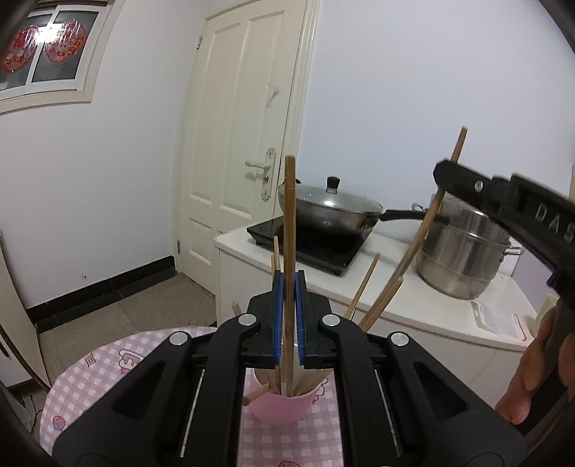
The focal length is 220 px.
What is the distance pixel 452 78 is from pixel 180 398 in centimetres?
102.9

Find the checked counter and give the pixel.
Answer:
(107,374)

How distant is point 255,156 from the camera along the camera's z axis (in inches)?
41.58

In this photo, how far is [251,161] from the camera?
1026 millimetres

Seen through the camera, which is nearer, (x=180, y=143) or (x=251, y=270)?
(x=251, y=270)

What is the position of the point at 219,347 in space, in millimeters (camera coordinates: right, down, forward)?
(-23, 41, 62)

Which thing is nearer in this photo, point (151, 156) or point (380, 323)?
point (380, 323)

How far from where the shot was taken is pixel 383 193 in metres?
0.80

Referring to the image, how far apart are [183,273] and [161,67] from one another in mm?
1584

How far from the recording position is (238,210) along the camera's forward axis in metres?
1.19

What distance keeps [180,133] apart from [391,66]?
1345mm

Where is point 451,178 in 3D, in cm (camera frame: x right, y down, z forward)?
(9.9, -2.6, 10.8)

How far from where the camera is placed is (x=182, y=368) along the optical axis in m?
0.05

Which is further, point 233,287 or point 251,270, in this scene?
point 233,287

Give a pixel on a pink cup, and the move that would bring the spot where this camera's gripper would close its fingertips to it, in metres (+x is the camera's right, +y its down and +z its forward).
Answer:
[280, 406], offset (-0.009, 0.159, 0.043)

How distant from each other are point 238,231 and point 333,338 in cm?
61.3

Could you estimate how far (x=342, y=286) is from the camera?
17.89 inches

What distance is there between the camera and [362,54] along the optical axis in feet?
2.30

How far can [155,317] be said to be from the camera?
43.68 inches
